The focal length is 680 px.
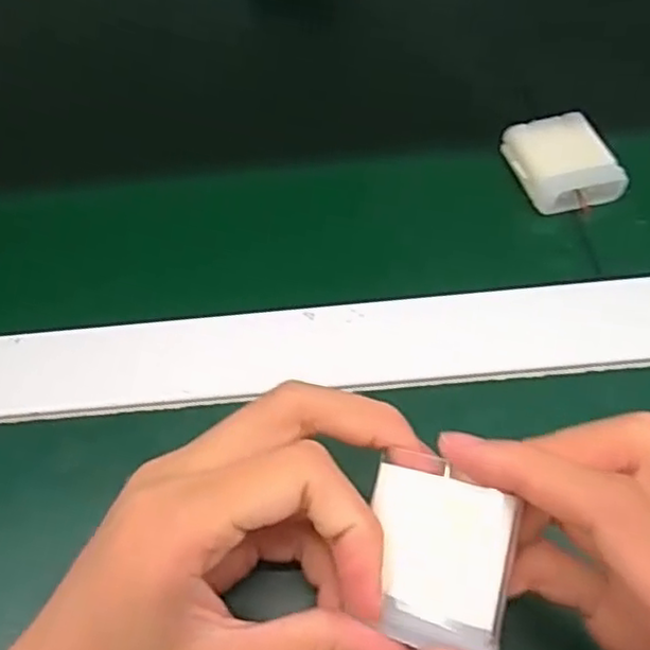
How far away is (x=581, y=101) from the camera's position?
844mm

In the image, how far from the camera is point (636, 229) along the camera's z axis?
1.114ft

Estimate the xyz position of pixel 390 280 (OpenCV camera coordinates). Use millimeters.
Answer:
(33, -23, 352)

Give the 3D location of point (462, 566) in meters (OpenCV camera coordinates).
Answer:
(0.039, 0.069, 0.207)

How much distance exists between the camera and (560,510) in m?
0.183

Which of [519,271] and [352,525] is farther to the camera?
[519,271]

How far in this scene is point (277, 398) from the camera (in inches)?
8.45

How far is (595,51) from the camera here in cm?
81.3

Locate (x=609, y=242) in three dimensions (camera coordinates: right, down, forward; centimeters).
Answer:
(13.3, -4.0, 33.3)

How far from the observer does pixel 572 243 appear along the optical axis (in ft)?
1.107

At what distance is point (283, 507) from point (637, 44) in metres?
0.808

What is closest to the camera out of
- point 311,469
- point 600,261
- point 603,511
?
point 603,511

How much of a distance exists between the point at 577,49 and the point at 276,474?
2.579ft

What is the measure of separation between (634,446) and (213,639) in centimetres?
12.6

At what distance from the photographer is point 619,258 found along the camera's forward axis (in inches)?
13.02

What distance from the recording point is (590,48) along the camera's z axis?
0.812 m

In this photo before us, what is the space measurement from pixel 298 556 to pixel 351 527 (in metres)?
0.049

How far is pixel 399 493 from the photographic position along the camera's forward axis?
0.706ft

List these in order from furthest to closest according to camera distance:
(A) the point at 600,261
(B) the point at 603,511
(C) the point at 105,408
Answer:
(A) the point at 600,261 > (C) the point at 105,408 > (B) the point at 603,511

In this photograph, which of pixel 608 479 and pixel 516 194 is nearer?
pixel 608 479

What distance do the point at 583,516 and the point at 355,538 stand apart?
59mm

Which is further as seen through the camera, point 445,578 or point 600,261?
point 600,261
